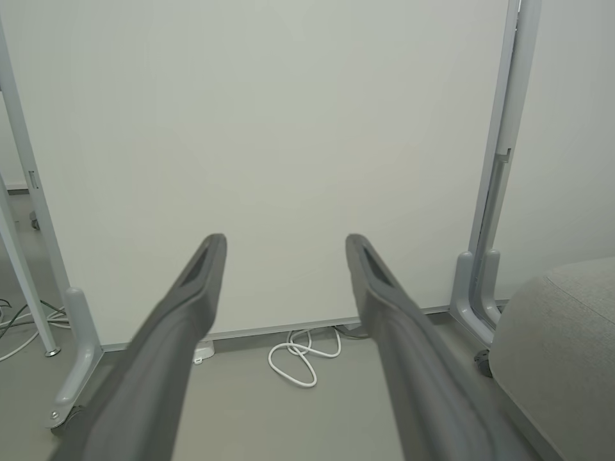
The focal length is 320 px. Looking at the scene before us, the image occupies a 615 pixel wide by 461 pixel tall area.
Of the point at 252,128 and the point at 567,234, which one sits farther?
the point at 567,234

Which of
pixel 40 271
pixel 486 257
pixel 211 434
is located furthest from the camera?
pixel 40 271

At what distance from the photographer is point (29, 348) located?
2.733 ft

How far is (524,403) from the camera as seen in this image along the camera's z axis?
20.77 inches

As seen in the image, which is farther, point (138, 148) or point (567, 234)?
point (567, 234)

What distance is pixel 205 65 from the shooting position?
561mm

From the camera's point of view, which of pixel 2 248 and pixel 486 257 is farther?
pixel 2 248

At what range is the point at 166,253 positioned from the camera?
0.685 metres

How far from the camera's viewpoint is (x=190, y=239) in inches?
26.83

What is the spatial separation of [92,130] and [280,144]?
36.4cm

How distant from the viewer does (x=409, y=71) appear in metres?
0.628

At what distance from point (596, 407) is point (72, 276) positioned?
3.107ft

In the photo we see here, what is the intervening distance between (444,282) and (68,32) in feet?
3.234

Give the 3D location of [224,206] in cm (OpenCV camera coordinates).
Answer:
(-17.9, -5.2, 66.7)

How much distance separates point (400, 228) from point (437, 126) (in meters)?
0.245

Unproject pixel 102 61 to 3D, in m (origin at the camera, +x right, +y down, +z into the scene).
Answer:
(-0.370, -0.305, 0.529)

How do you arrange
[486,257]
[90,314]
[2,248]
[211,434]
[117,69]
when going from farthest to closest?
[2,248] > [486,257] > [90,314] > [211,434] > [117,69]

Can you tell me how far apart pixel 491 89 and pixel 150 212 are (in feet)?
2.561

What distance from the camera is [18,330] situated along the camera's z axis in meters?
0.900

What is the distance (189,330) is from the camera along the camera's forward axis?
76 mm

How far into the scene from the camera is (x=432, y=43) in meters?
0.615

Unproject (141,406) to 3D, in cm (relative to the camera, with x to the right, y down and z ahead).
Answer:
(-3.0, 3.2, 5.6)

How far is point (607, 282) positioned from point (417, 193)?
1.208 ft
